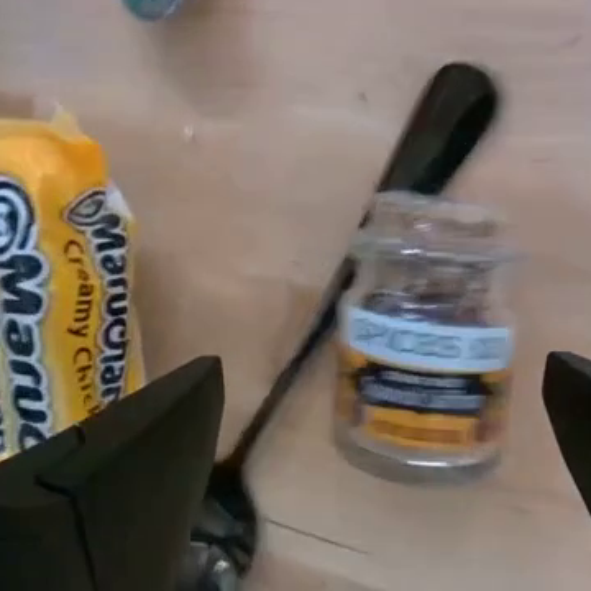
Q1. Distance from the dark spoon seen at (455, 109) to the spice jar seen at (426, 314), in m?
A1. 0.056 meters

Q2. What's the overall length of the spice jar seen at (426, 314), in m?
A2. 0.061 meters

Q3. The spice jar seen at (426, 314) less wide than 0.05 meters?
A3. yes

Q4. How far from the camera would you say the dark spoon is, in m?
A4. 0.131 meters

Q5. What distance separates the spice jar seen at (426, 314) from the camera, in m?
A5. 0.106 meters

